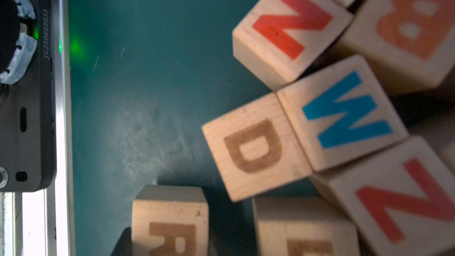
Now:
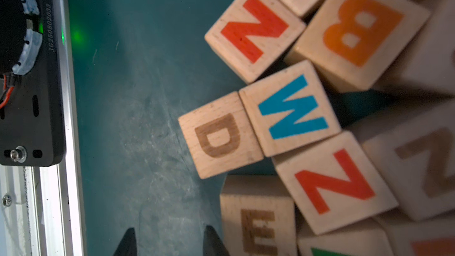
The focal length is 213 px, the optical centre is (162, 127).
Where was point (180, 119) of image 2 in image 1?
[204, 127]
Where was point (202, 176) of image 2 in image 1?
[234, 197]
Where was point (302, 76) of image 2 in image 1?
[354, 73]
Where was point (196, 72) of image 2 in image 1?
[212, 79]
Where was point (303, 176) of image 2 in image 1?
[366, 194]
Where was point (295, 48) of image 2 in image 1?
[342, 42]
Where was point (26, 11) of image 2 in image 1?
[20, 14]
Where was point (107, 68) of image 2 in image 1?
[109, 77]
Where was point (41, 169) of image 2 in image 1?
[24, 196]
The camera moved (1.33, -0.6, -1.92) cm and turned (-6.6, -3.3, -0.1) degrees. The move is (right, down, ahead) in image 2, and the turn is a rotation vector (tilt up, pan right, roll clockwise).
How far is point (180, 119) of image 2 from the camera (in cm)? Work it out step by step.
Same point in image 1: (204, 127)
Lens distortion: small
With the camera's turn undone = (204, 127) rotated by (6.6, 3.3, 0.1) degrees = (217, 102)
Disparity in x = 217 − 180 = 37 px
Pixels from centre = 217 − 162 = 55 px
Depth = (focal length × move right − pixels from centre × move ahead) ÷ disparity = (213 × 1.33 − 55 × (-1.92)) ÷ 37 = (283.29 − (-105.6)) ÷ 37 = 388.89 ÷ 37 = 10.5 cm
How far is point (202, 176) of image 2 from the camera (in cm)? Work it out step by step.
Same point in image 1: (234, 197)
Lens distortion: small
With the camera's turn undone = (234, 197) rotated by (6.6, 3.3, 0.1) degrees = (245, 172)
Disparity in x = 245 − 202 = 43 px
Pixels from centre = 245 − 162 = 83 px
Depth = (focal length × move right − pixels from centre × move ahead) ÷ disparity = (213 × 1.33 − 83 × (-1.92)) ÷ 43 = (283.29 − (-159.36)) ÷ 43 = 442.65 ÷ 43 = 10.3 cm
